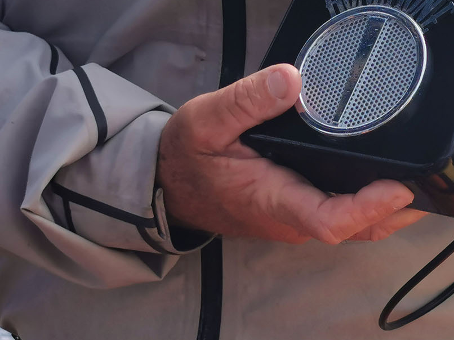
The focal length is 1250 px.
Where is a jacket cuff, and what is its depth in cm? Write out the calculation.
Location: (119, 182)
Edges: (99, 69), (132, 249)
Size in the image = sqrt((132 - 99)^2 + (249 - 69)^2) = 183 px
Real size ≈ 9.6 cm
Depth = focal length * real size / size in the image = 1250 * 9.6 / 183 = 65.6 cm
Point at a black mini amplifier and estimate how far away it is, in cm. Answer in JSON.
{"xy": [399, 81], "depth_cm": 56.2}
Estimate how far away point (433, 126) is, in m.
0.545
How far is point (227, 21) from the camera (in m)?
0.715
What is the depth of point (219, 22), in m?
0.718
